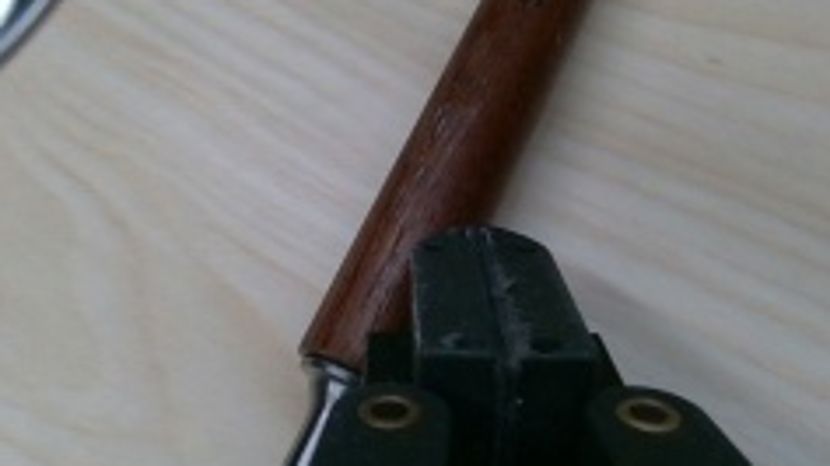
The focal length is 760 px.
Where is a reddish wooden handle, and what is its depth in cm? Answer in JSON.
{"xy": [499, 89], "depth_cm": 12.8}
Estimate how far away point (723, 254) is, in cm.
12.6
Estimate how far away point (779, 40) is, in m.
0.142
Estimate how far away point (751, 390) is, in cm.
11.7
